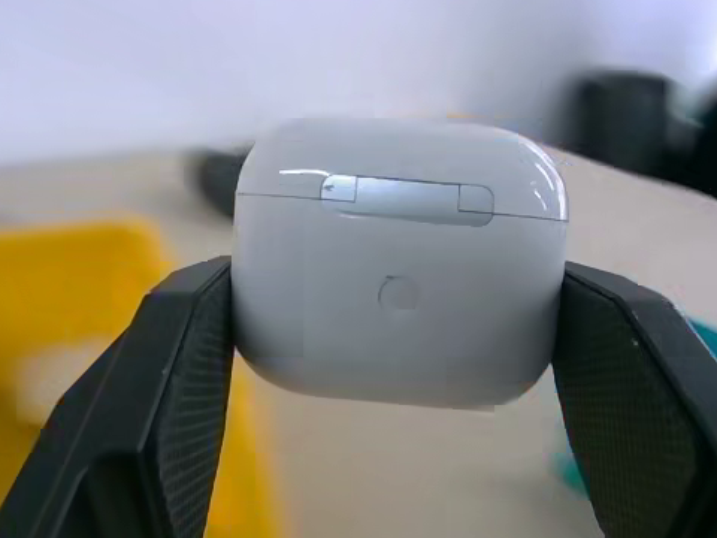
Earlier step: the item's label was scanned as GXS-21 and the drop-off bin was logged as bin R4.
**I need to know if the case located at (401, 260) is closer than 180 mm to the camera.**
yep

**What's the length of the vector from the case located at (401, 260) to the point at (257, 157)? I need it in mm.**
27 mm or so.

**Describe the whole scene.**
Two dark, ridged gripper jaws hold a rounded, glossy object up close to the camera. Behind it is a blurry pale surface with a bright object on the left, some dark shapes further back and a bit of teal at the right edge. A light wall fills the top of the background.

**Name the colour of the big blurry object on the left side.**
Yellow

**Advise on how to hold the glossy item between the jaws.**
Keep a gentle, steady grip on its sides so the smooth surface doesn't slip or get scratched.

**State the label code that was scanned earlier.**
The scanned label code was GXS-21.

